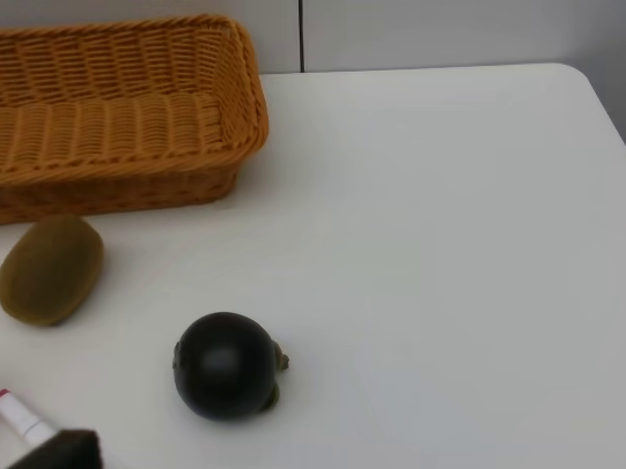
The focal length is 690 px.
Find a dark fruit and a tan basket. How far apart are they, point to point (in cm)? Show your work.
Dark fruit: pixel (227, 363), depth ≈ 38.6 cm
Tan basket: pixel (132, 114), depth ≈ 60.4 cm
Difference in the image plane ≈ 22.3 cm
Depth difference = 60.4 − 38.6 = 21.8 cm
Distance = √(difference in the image plane² + depth difference²) = √(22.3² + 21.8²) = 31.2 cm
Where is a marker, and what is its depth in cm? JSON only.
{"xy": [31, 427], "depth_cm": 40.6}
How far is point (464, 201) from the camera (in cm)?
55.5
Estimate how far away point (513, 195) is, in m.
0.56
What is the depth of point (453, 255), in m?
0.52
